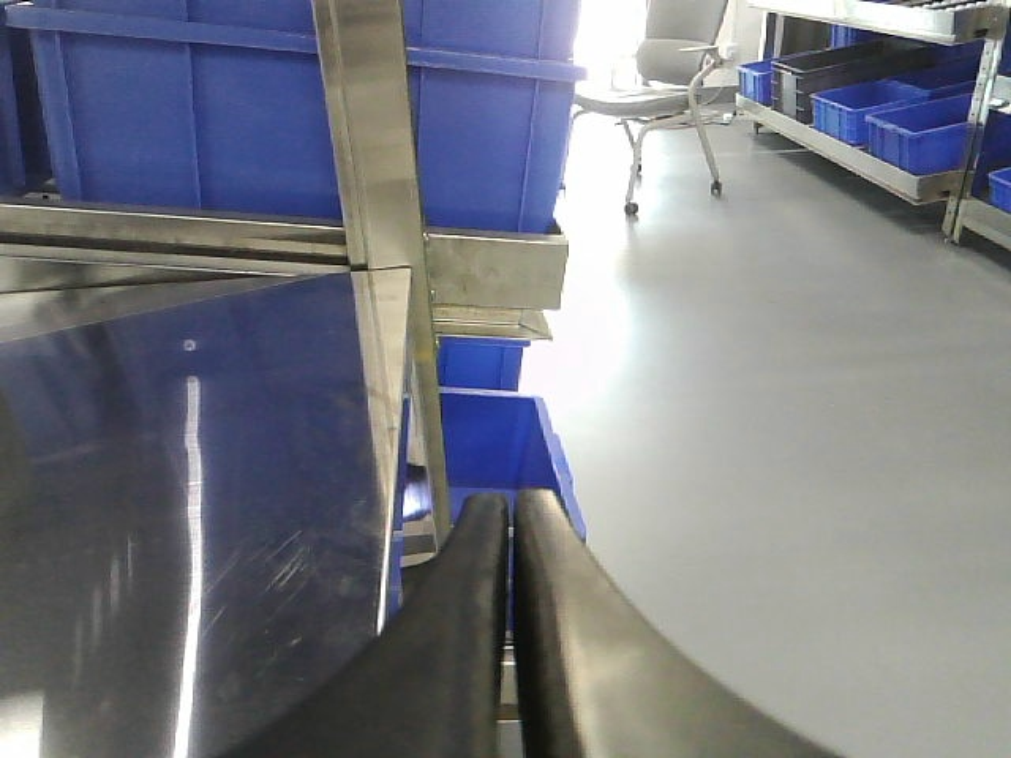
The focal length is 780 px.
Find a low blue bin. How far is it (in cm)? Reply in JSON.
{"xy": [503, 446], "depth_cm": 132.1}
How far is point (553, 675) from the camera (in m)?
0.072
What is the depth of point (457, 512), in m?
1.293
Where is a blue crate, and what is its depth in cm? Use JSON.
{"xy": [921, 138], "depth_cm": 284.2}
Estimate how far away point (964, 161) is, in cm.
281.3
